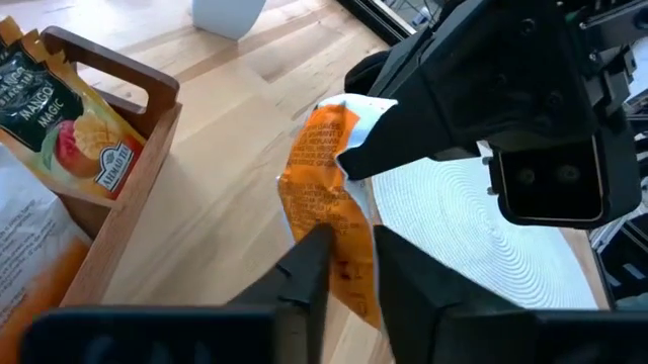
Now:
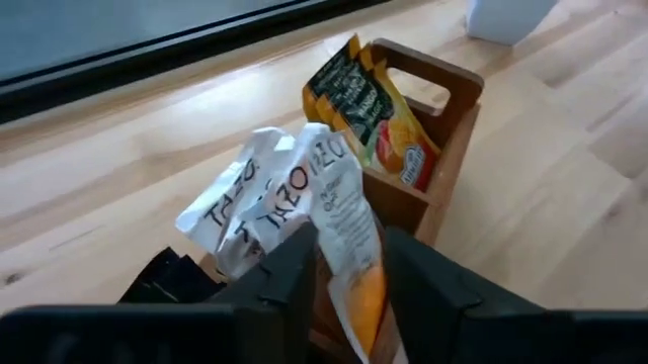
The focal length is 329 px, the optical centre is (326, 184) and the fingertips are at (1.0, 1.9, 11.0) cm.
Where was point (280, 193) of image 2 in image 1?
out of view
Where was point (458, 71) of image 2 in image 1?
[150, 72]
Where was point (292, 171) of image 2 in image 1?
out of view
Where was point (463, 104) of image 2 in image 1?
[162, 104]
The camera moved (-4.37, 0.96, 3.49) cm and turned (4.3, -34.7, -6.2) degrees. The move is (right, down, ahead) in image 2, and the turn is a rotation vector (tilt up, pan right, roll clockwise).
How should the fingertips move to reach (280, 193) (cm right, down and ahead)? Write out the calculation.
In image 1: out of view, so can't triangulate
Depth ≈ 11.3 cm
Right of the camera = (x − centre x) × depth ÷ focal length = (280 − 326) × 11.3 ÷ 329 = -1.6 cm
Down from the camera = (y − centre y) × depth ÷ focal length = (193 − 184) × 11.3 ÷ 329 = 0.3 cm
Offset = (right, down, depth) − fingertips = (-1.6, 0.3, 11.3) − (1.0, 1.9, 11.0) = (-2.6, -1.6, 0.3) cm
If I closed now, would that point be between the fingertips? maybe
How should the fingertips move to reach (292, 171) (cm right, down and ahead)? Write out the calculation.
In image 1: out of view, so can't triangulate
Depth ≈ 11.7 cm
Right of the camera = (x − centre x) × depth ÷ focal length = (292 − 326) × 11.7 ÷ 329 = -1.2 cm
Down from the camera = (y − centre y) × depth ÷ focal length = (171 − 184) × 11.7 ÷ 329 = -0.5 cm
Offset = (right, down, depth) − fingertips = (-1.2, -0.5, 11.7) − (1.0, 1.9, 11.0) = (-2.2, -2.4, 0.7) cm
If I closed now, would that point be between the fingertips? no
